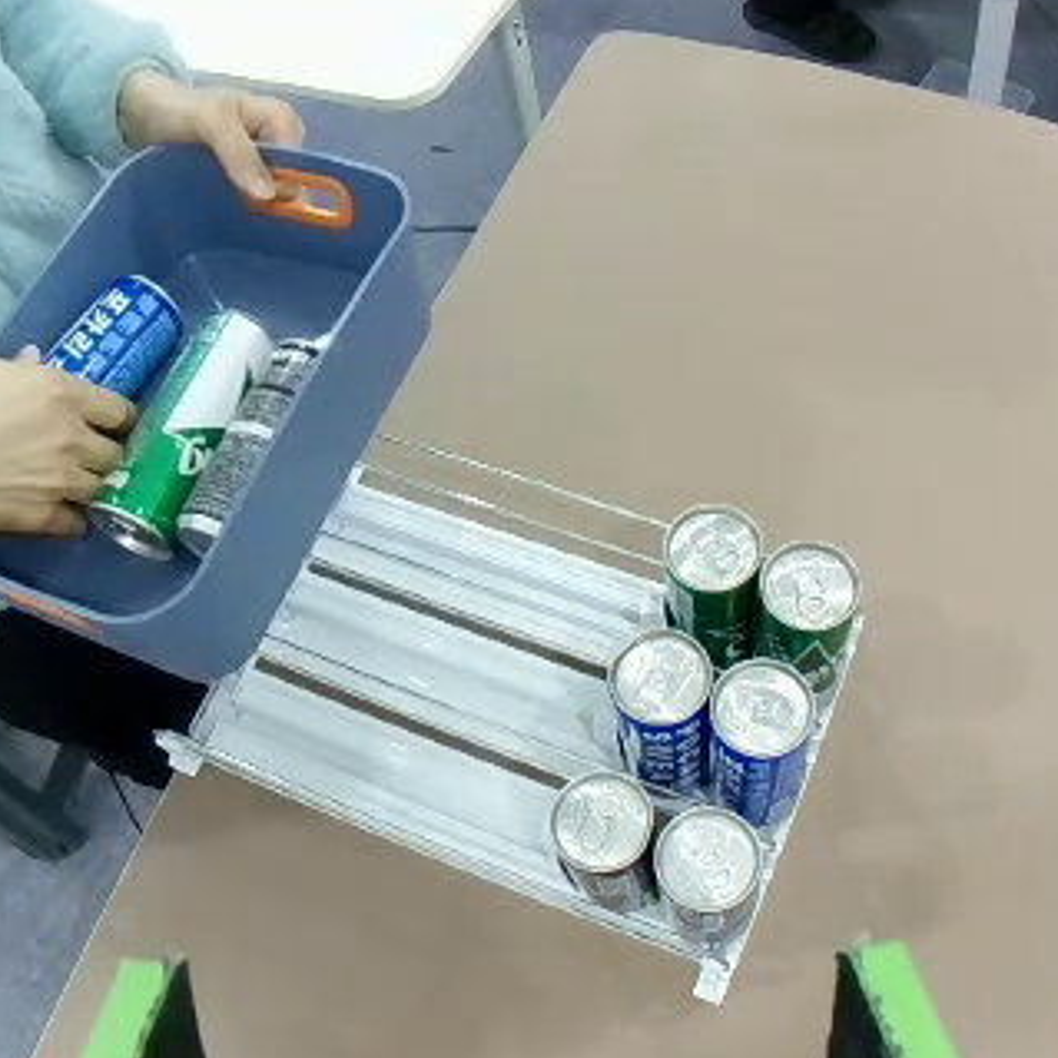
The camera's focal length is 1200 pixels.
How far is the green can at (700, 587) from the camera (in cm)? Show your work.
Real span ≈ 4.6 cm
Opposite edges: (668, 587), (757, 587)
Span in the image = 757 - 668 = 89 px
Distance from the camera = focal length * real span / span in the image = 1200 * 4.6 / 89 = 62.0 cm
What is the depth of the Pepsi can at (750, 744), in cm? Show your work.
Real span ≈ 4.5 cm
Opposite edges: (714, 744), (807, 744)
Span in the image = 807 - 714 = 93 px
Distance from the camera = focal length * real span / span in the image = 1200 * 4.5 / 93 = 58.1 cm
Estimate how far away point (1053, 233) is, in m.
0.850
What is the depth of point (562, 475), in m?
0.811
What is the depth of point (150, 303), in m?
0.624
